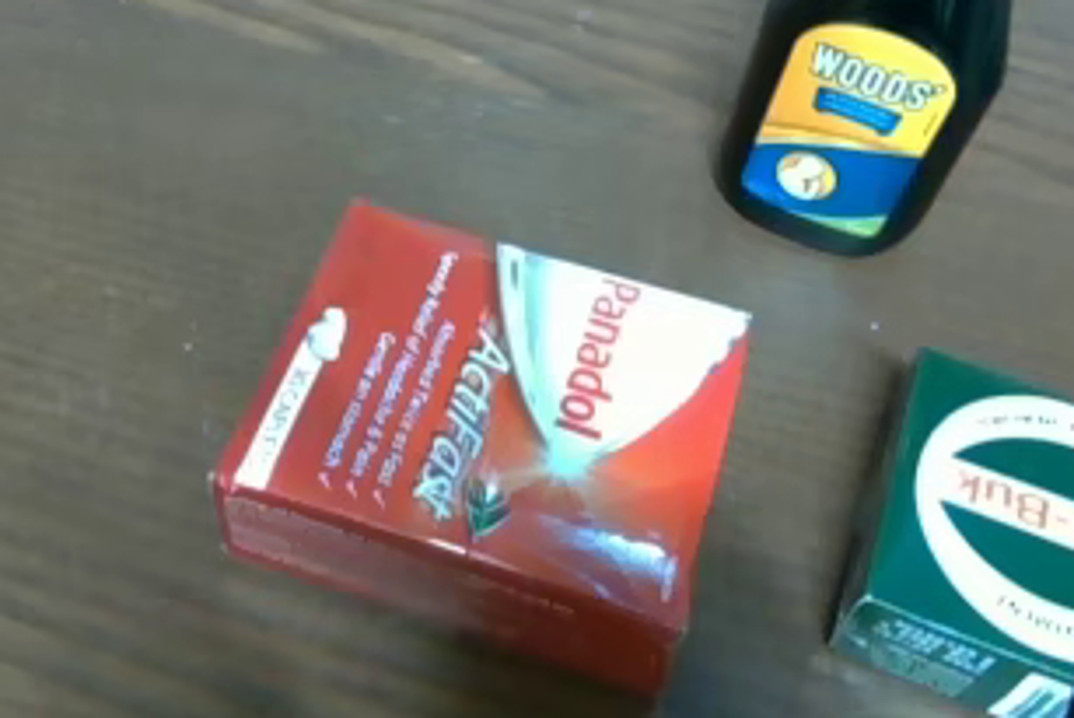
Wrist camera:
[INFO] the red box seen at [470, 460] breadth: 83 mm
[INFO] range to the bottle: 238 mm
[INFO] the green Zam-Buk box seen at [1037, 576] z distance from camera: 207 mm
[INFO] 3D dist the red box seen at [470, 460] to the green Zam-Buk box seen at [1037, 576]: 106 mm
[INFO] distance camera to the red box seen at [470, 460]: 204 mm
